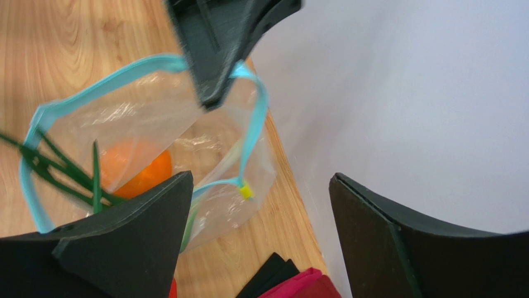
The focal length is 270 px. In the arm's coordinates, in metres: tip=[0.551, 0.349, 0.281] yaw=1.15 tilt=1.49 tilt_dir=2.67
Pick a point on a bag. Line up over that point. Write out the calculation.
Bag: at (105, 111)
Going straight down, the gripper lands at: (160, 259)
Offset right in the picture ≈ -0.118 m
Offset up in the picture ≈ 0.191 m
Picture right, in the arm's axes = (cos(yaw), sin(yaw)) = (cos(1.15), sin(1.15)) = (0.408, 0.913)
Picture up, in the arm's axes = (-sin(yaw), cos(yaw)) = (-0.913, 0.408)
Move = offset right × picture right + offset up × picture up = -0.118 × (0.408, 0.913) + 0.191 × (-0.913, 0.408) = (-0.223, -0.030) m
Goal = tip + move = (0.551, 0.349) + (-0.223, -0.030) = (0.328, 0.319) m
Length of the move = √((-0.223)² + (-0.030)²) = 0.225 m
Lined up before the move (within 0.02 m)? 0.225 ≥ 0.02, so no
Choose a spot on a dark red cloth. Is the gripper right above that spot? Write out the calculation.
Dark red cloth: at (291, 282)
Going straight down, the gripper lands at: (160, 259)
Offset right in the picture ≈ 0.171 m
Offset up in the picture ≈ -0.021 m
Picture right, in the arm's axes = (cos(yaw), sin(yaw)) = (cos(1.15), sin(1.15)) = (0.408, 0.913)
Picture up, in the arm's axes = (-sin(yaw), cos(yaw)) = (-0.913, 0.408)
Move = offset right × picture right + offset up × picture up = 0.171 × (0.408, 0.913) + (-0.021) × (-0.913, 0.408) = (0.089, 0.148) m
Goal = tip + move = (0.551, 0.349) + (0.089, 0.148) = (0.640, 0.497) m
Length of the move = √(0.089² + 0.148²) = 0.173 m
Lined up (within 0.02 m)? 0.173 ≥ 0.02, so no
